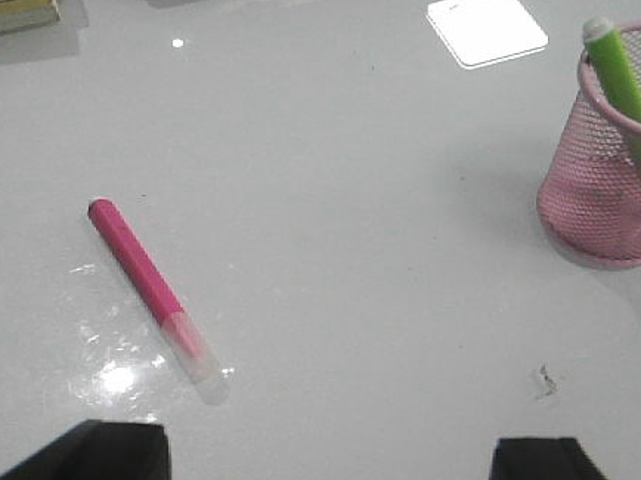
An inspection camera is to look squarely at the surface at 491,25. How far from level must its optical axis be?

90°

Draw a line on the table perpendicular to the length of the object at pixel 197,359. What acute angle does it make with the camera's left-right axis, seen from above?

33°

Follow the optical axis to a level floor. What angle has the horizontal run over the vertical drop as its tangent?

39°

